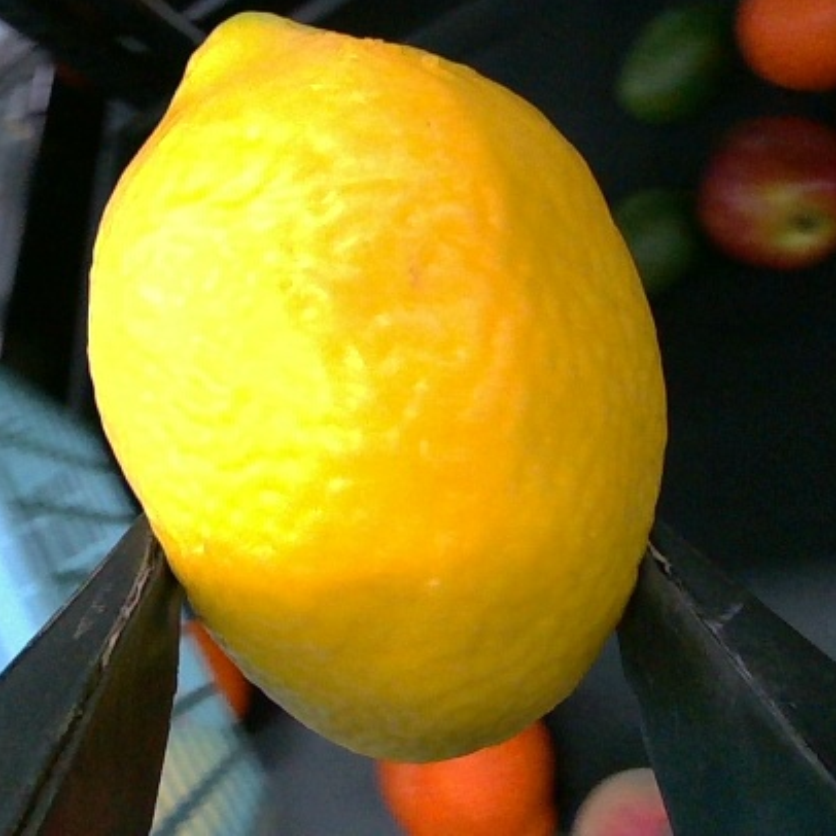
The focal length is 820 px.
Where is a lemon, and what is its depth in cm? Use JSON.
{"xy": [379, 384], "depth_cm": 6.8}
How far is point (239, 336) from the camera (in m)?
0.07
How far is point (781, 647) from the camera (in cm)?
7.2
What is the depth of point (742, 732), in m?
0.07
